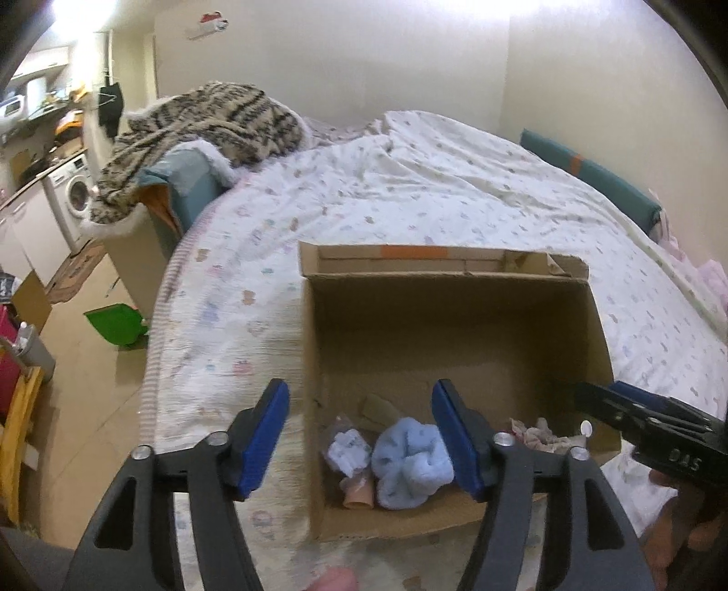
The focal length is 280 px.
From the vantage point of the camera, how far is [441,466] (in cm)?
16.4

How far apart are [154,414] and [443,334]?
0.357 meters

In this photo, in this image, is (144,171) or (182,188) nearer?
(144,171)

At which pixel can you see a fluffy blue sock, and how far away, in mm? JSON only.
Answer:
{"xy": [412, 463], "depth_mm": 174}

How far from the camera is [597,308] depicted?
0.682ft

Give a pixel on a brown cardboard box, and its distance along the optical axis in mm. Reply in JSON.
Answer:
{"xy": [450, 328], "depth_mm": 299}

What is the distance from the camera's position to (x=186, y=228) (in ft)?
1.323

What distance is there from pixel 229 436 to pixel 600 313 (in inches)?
22.32

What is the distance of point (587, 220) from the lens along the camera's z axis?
65.4 cm

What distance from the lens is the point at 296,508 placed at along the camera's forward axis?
0.643 feet

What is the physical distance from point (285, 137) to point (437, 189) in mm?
536

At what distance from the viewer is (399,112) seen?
110.8 cm

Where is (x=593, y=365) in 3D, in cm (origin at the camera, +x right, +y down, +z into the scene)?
(23.8, 5.8, 21.0)

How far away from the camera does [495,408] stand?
26.2 centimetres

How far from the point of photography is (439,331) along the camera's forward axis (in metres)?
0.297

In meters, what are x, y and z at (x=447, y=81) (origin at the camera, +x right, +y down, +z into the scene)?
(0.508, -1.341, 1.183)

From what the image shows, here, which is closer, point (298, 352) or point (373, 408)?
point (373, 408)

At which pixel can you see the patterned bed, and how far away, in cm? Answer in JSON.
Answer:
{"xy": [409, 191], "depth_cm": 70.9}

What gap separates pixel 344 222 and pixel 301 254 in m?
0.377
